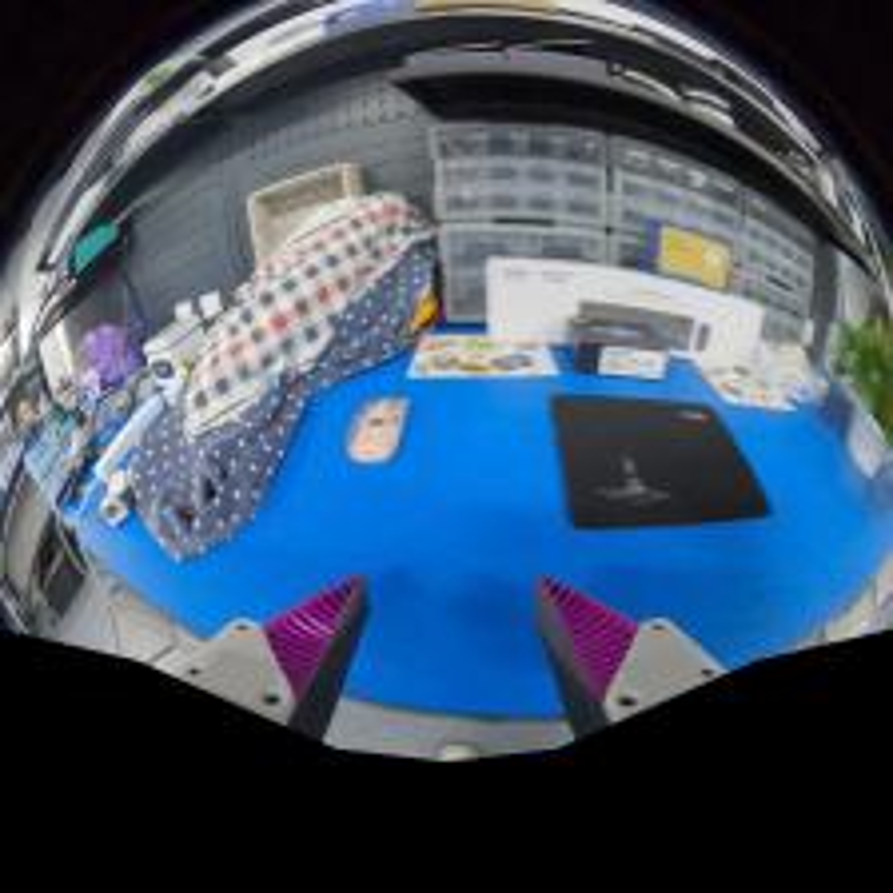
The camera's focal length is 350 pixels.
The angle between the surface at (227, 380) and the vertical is 23 deg.
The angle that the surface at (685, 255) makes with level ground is 89 deg.
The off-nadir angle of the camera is 50 deg.
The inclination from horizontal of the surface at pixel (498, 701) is 0 deg.
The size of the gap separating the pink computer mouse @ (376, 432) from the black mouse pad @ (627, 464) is 17 cm.
